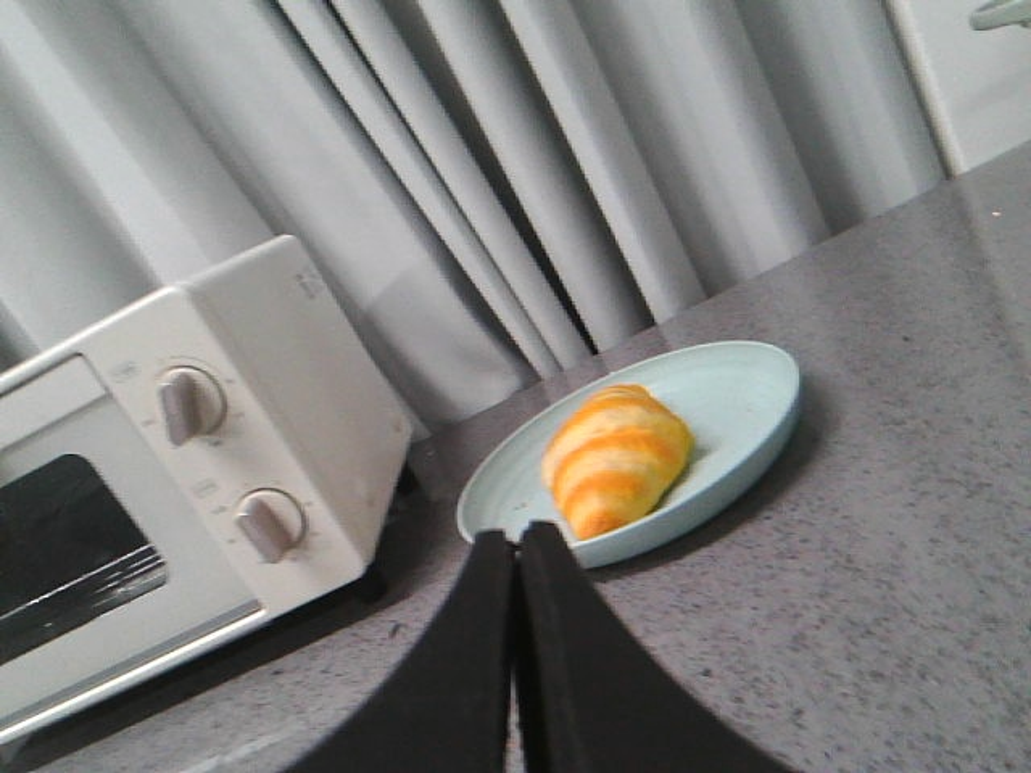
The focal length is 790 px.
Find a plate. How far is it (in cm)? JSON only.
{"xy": [740, 403], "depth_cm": 44.5}
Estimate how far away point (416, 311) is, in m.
0.690
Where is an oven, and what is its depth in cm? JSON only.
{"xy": [179, 467], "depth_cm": 40.8}
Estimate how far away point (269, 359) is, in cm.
42.9
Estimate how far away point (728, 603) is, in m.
0.306
